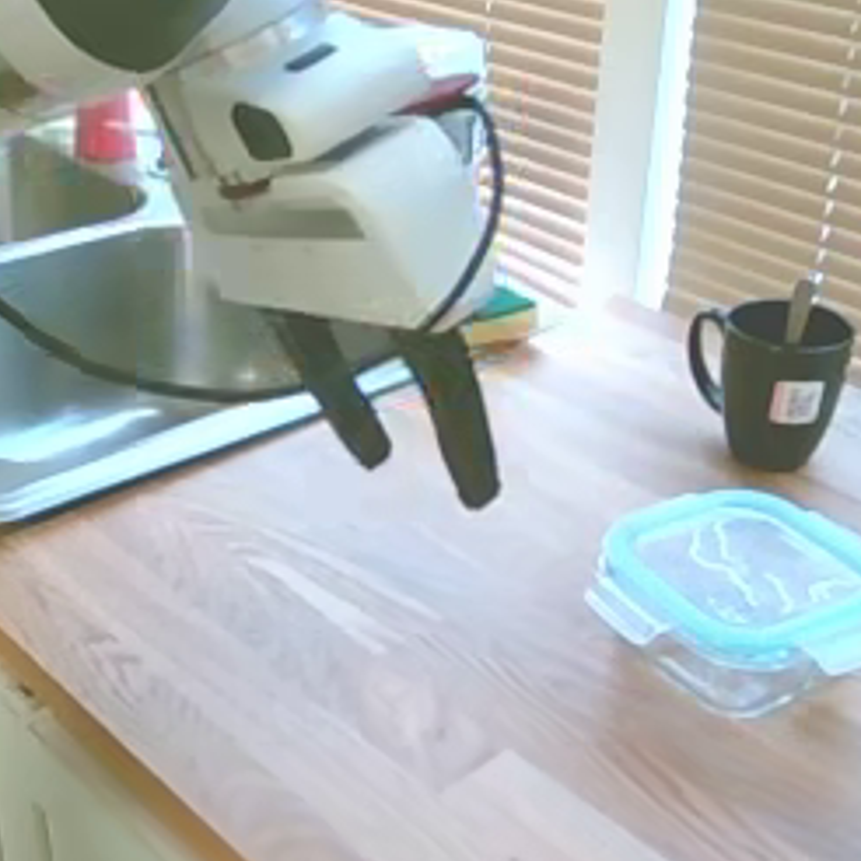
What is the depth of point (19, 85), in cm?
46.0
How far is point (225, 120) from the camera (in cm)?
53.0
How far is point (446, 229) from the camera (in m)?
0.518
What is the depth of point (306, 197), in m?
0.553
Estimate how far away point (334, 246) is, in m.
0.559
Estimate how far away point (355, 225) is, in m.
0.540
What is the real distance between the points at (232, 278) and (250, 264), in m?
0.029
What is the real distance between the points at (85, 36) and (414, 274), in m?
0.148
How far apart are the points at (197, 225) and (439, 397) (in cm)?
16.3
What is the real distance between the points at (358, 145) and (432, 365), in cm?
10.3
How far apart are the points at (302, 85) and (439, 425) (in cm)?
15.9
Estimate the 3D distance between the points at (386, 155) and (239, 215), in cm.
13.0
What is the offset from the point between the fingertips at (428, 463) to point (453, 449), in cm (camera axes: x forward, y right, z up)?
-5.7, 0.8, 0.6
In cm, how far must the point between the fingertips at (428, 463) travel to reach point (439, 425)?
6.3
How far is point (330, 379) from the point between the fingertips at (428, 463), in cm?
6.3
